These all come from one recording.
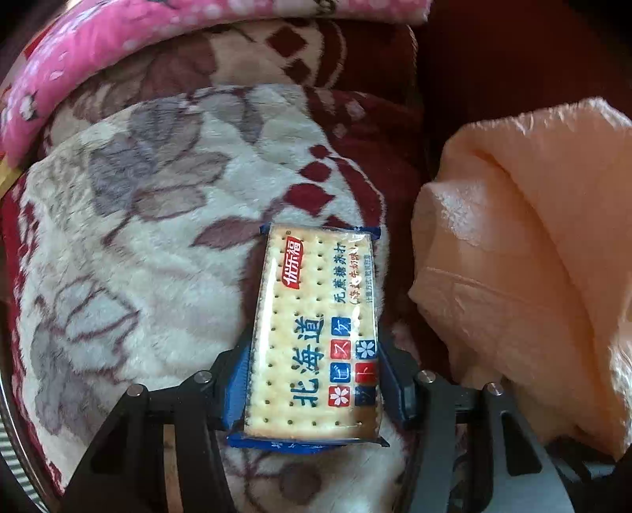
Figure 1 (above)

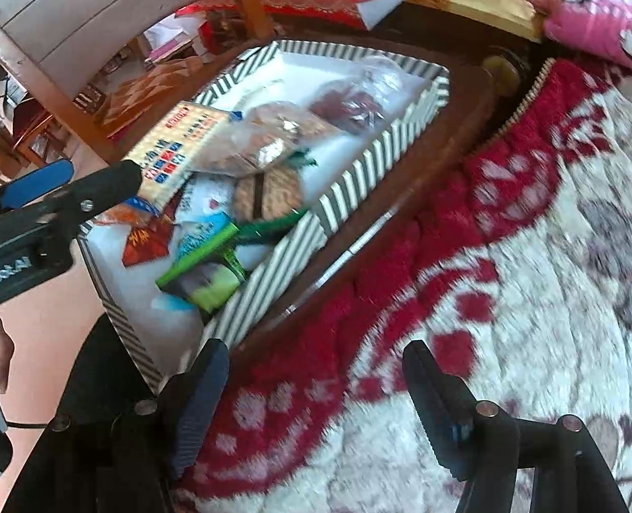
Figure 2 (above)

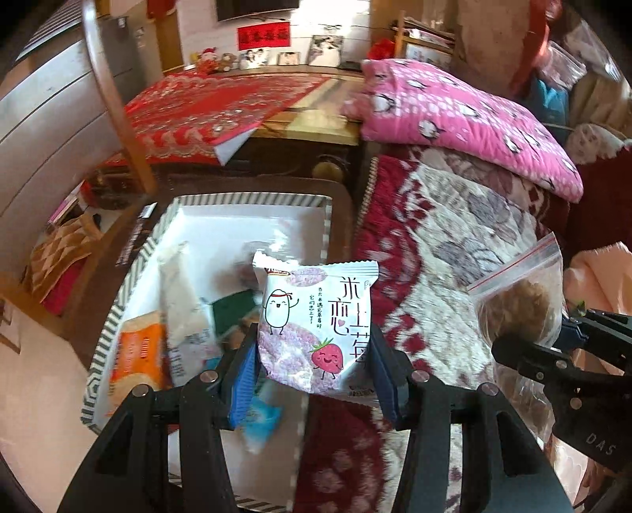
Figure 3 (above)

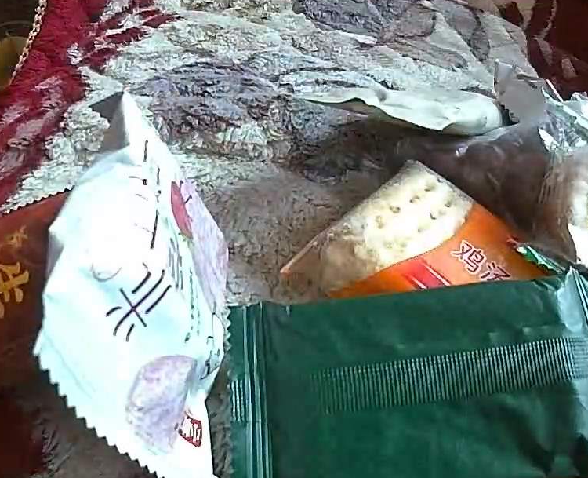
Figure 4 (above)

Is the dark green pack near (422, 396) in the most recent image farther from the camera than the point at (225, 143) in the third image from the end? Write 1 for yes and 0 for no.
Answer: 0
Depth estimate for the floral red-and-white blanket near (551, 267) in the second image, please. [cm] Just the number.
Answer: 17.4
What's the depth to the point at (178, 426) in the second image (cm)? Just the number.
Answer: 6.5
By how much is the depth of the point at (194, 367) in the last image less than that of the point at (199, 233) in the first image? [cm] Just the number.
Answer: 4.7
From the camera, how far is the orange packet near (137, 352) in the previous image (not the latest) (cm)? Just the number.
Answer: 16.9
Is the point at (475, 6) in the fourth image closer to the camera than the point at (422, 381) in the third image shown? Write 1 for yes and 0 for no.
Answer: 0
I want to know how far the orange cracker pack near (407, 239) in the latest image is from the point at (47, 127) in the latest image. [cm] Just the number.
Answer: 14.7
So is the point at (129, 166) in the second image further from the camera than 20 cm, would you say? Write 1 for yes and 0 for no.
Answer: 0
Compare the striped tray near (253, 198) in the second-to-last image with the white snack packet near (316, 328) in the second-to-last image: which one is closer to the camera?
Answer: white snack packet
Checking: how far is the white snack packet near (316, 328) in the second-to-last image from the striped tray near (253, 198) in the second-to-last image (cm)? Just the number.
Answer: 24.4
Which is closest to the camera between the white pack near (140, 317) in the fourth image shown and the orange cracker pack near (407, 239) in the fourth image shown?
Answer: white pack
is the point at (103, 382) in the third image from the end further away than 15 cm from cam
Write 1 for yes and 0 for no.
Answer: 1
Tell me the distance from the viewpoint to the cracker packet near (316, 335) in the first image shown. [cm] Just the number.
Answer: 10.4
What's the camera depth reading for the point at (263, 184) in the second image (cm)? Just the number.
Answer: 20.8
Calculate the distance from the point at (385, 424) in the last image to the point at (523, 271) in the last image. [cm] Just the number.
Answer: 6.7
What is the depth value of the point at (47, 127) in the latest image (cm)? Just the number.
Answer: 17.7
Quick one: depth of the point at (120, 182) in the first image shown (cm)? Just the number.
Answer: 13.5
